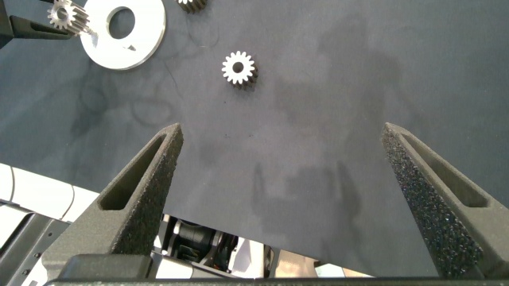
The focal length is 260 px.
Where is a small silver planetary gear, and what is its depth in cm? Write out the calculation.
Position in the image: (241, 70)
Endpoints: (227, 78), (254, 63)
Size in pixels = √((254 - 227)² + (78 - 63)²) = 31 px
Physical size ≈ 3.8 cm
Depth = focal length × physical size / size in pixels = 260 × 3.8 / 31 = 31.9 cm
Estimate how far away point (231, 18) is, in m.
0.353
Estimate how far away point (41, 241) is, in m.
0.425
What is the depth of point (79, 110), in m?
0.389
